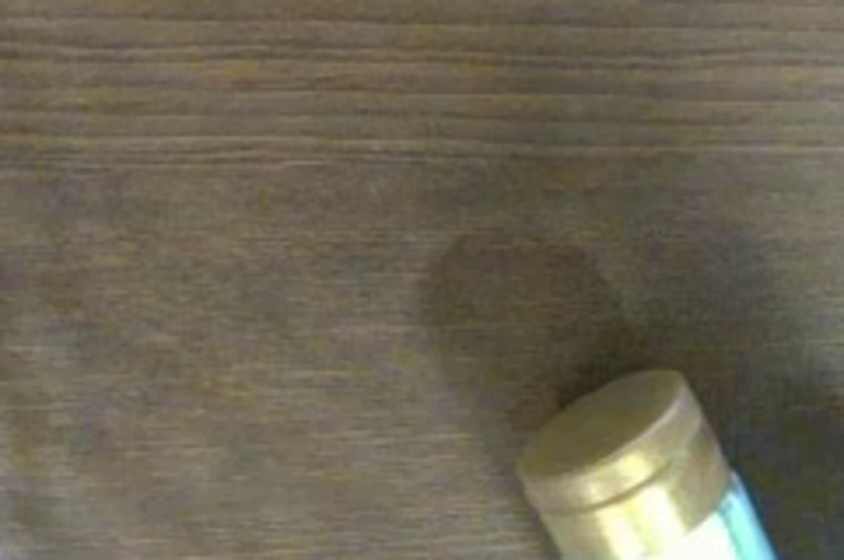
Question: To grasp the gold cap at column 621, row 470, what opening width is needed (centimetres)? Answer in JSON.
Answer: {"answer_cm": 4.4}

